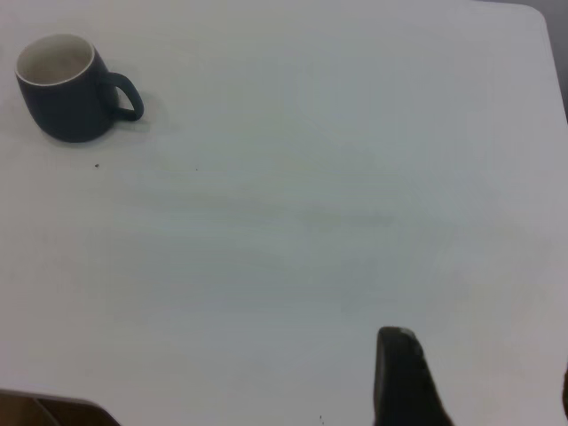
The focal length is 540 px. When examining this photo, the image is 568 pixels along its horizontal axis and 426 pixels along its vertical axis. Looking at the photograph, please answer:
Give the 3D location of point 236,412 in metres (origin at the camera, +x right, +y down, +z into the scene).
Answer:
(-0.035, 0.160, 0.447)

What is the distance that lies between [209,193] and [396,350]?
1.540ft

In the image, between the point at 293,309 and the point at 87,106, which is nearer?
the point at 293,309

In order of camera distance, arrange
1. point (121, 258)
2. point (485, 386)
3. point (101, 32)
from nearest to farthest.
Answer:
1. point (485, 386)
2. point (121, 258)
3. point (101, 32)

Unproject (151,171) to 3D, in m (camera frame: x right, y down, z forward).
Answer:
(-0.138, -0.050, 0.584)

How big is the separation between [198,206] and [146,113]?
0.487 ft

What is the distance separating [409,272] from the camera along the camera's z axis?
0.516 metres

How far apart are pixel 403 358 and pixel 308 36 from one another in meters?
0.647

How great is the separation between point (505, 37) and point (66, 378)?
2.101 ft

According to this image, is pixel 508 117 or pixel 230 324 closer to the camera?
pixel 230 324

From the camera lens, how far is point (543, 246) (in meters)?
0.530

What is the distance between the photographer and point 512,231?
539 millimetres

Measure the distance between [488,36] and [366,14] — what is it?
15.8 cm

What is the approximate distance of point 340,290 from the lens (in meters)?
0.506

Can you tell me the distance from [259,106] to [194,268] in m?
0.220

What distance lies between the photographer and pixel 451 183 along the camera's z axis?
572 millimetres

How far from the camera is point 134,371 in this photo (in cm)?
46.6

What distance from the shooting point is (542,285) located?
507mm

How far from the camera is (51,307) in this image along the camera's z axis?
0.500 meters

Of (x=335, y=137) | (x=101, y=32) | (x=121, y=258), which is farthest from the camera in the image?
(x=101, y=32)

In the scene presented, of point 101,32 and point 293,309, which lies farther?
point 101,32

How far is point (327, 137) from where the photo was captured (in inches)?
23.98

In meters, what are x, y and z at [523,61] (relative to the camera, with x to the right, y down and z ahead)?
(0.300, -0.192, 0.671)
